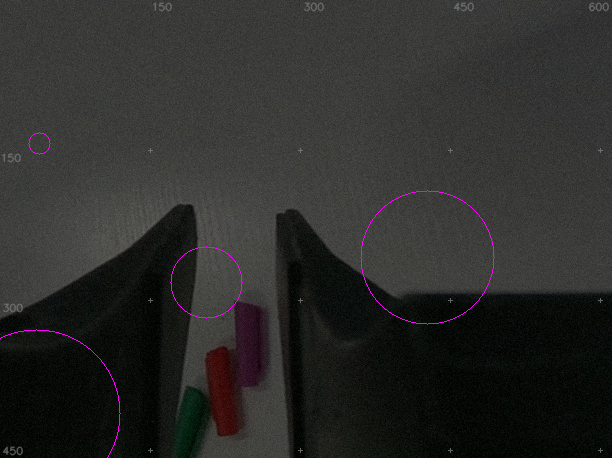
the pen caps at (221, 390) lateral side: left
